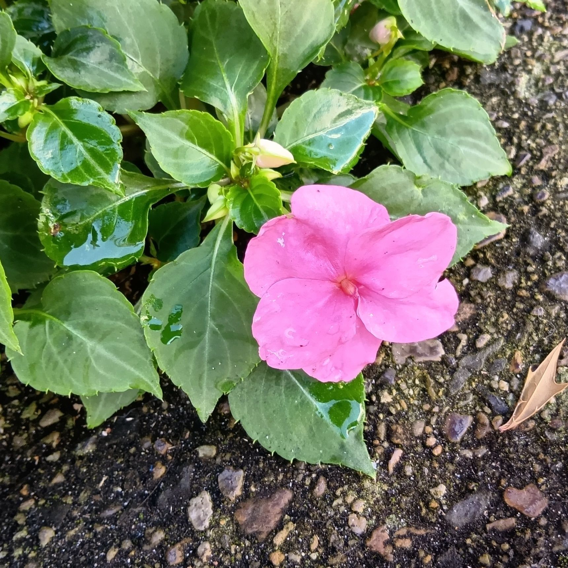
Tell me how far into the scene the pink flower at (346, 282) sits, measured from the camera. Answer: 0.168 m
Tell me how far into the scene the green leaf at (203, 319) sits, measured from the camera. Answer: 0.181 m
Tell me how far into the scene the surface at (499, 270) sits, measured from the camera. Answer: 0.212 m
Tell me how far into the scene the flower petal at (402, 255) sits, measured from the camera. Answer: 0.160 m
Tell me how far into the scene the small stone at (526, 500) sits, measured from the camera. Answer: 0.192 m
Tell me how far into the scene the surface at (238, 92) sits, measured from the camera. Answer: 0.191 m
